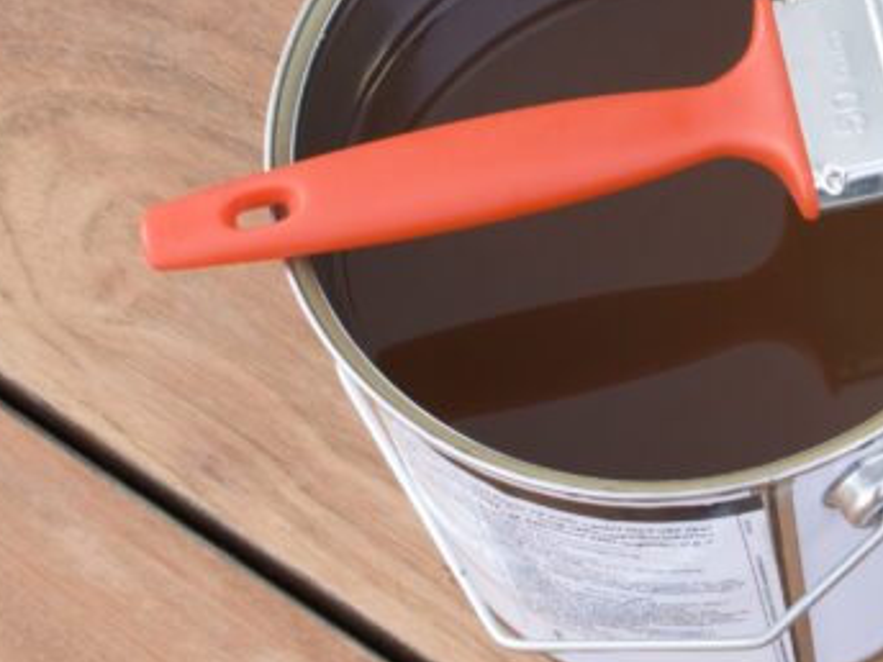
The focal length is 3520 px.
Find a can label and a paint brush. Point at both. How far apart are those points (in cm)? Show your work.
Can label: at (599, 558), depth ≈ 80.8 cm
Paint brush: at (779, 114), depth ≈ 81.2 cm
Offset in the image plane ≈ 11.0 cm
Depth offset = 81.2 − 80.8 = 0.4 cm
Straight-line distance = √(offset in the image plane² + depth offset²) = √(11.0² + 0.4²) = 11.0 cm
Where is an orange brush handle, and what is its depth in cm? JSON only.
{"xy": [491, 168], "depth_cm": 80.2}
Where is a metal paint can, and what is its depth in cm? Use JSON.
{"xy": [732, 527], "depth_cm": 78.8}
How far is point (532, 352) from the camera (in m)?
0.842
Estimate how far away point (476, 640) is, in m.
0.944
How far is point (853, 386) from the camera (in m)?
0.837
